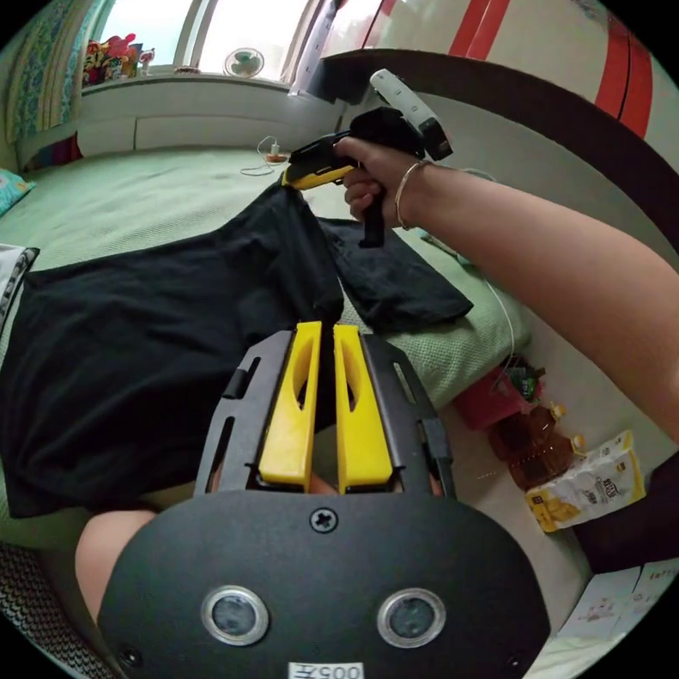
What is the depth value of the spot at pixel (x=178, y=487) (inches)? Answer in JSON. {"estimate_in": 8}
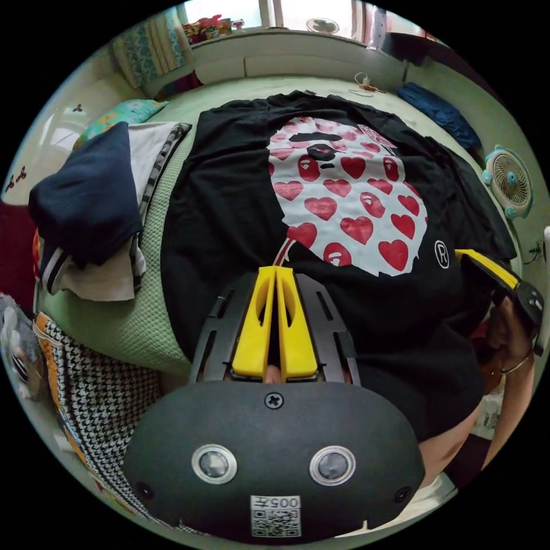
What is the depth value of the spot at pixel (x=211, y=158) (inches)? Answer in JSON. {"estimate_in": 9}
